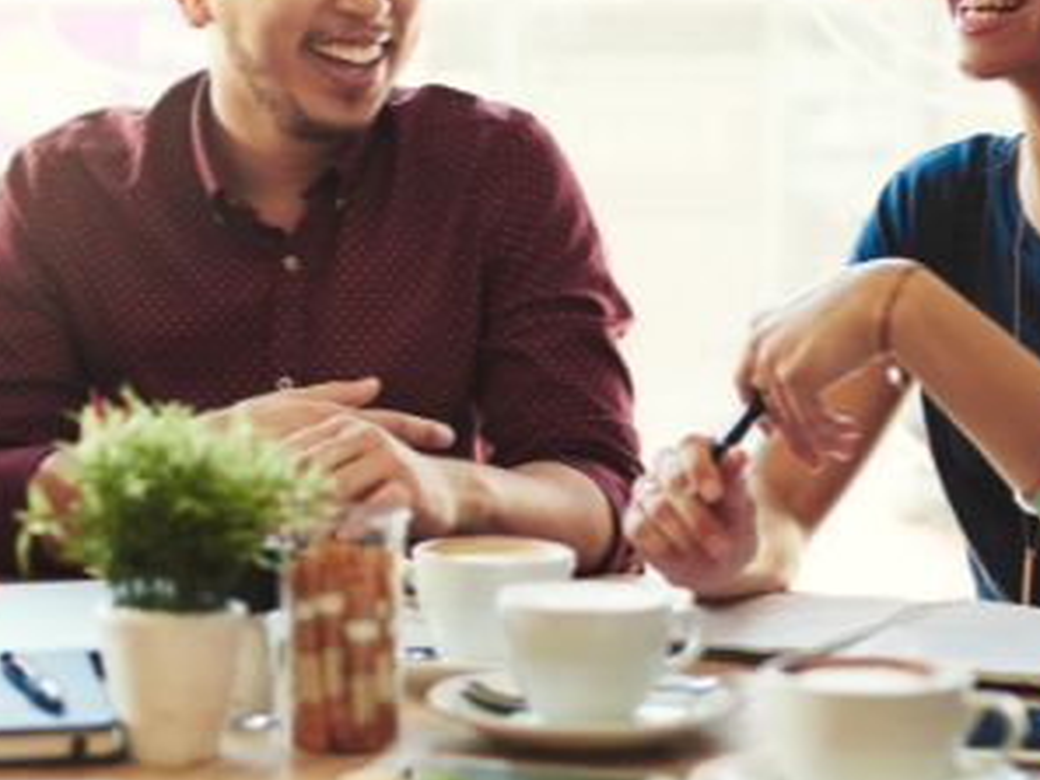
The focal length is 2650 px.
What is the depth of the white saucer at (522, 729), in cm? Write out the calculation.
Endpoints: (431, 710), (733, 710)
Real size ≈ 17.1 cm
Apparent size = 733 - 431 = 302 px
Distance = focal length × real size / apparent size = 2650 × 17.1 / 302 = 150.0 cm
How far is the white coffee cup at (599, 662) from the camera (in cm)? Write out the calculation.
Endpoints: (496, 622), (678, 623)
Real size ≈ 10.2 cm
Apparent size = √((678 - 496)² + (623 - 622)²) = 182 px
Distance = focal length × real size / apparent size = 2650 × 10.2 / 182 = 148.5 cm
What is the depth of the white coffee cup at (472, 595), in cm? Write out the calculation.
Endpoints: (408, 575), (574, 575)
Real size ≈ 10.8 cm
Apparent size = 574 - 408 = 166 px
Distance = focal length × real size / apparent size = 2650 × 10.8 / 166 = 172.4 cm
